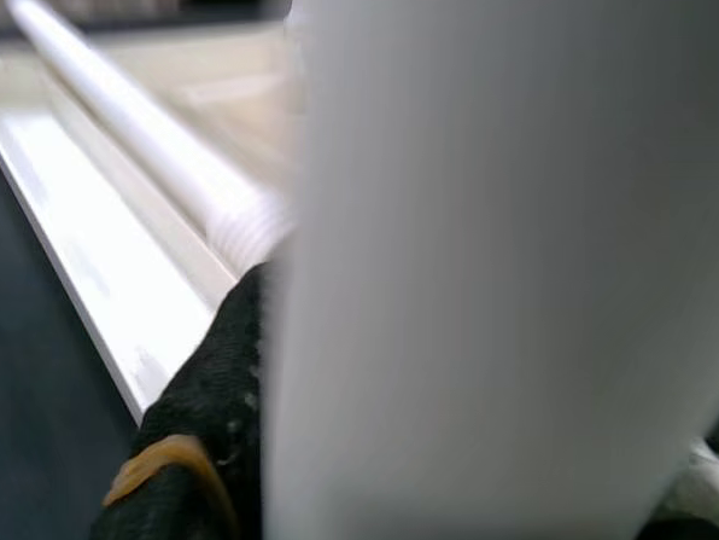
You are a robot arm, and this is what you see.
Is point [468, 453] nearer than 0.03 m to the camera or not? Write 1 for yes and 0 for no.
0
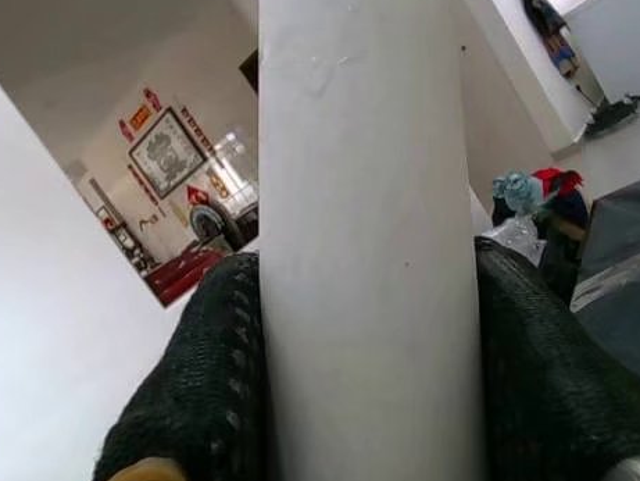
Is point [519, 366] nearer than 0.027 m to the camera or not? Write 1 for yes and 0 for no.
0
